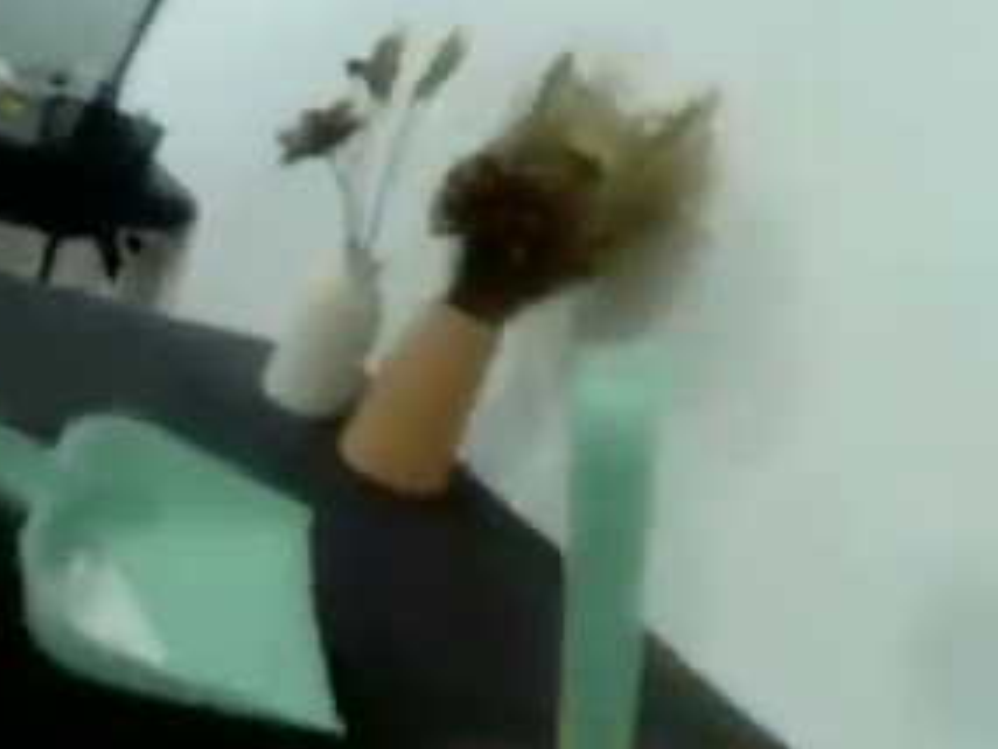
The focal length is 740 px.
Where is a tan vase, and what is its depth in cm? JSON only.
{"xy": [400, 442], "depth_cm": 51.3}
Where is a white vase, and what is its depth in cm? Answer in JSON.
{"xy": [316, 372], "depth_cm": 56.0}
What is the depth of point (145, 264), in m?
1.202
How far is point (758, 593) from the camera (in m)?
0.492
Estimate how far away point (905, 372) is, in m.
0.454
